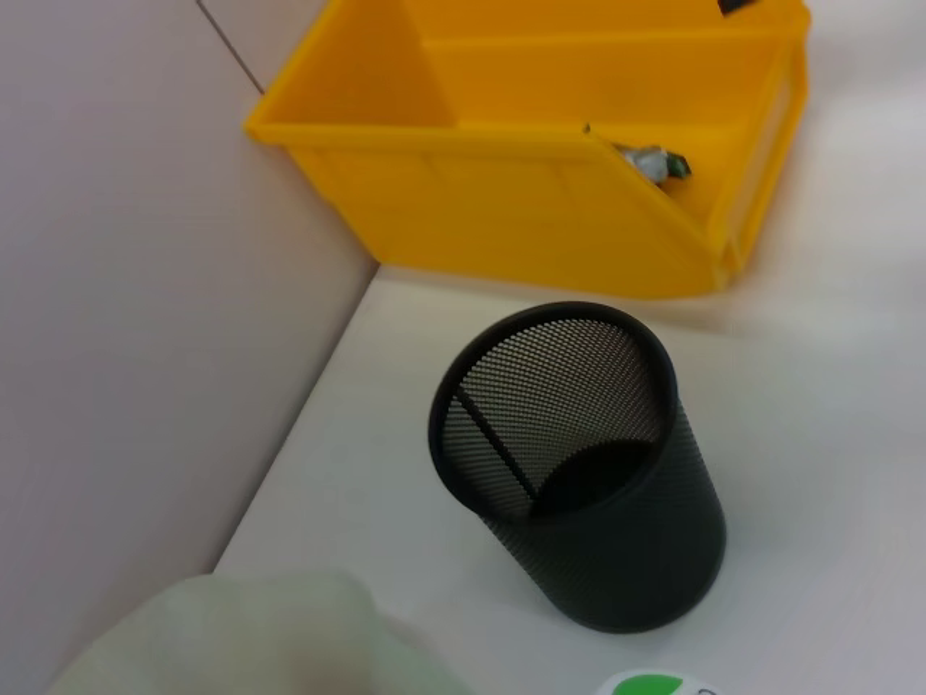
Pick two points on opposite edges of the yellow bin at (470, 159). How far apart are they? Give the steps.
True span ≈ 23.0 cm
Edge pixels: (287, 149), (787, 149)
Span in pixels = 787 - 287 = 500 px
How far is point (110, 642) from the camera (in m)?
0.36
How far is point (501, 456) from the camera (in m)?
0.34
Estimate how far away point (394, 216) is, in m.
0.44
